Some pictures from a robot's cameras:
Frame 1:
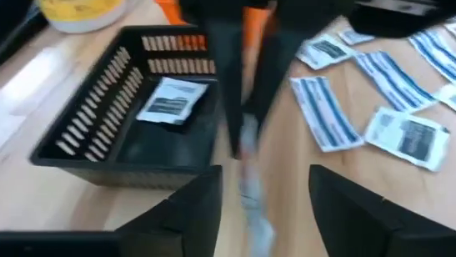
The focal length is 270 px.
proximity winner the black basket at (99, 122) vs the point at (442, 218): the point at (442, 218)
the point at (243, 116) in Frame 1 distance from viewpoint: 0.12 m
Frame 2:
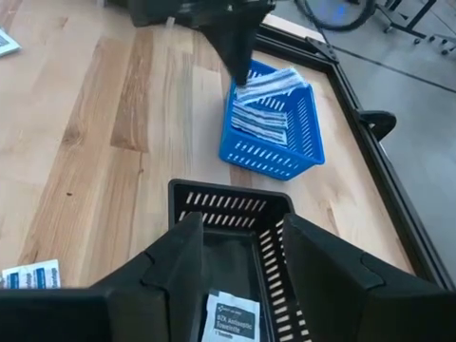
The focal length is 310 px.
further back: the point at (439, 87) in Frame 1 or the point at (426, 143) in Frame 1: the point at (439, 87) in Frame 1
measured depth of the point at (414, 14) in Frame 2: 4.62 m
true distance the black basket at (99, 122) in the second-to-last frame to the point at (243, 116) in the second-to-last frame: 0.16 m
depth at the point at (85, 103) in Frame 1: 0.22 m
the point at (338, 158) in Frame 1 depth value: 0.21 m
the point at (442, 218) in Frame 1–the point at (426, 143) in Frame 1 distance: 0.06 m
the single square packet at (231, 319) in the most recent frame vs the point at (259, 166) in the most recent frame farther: the point at (259, 166) in the most recent frame
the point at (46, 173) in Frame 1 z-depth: 0.23 m
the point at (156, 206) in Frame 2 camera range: 0.29 m
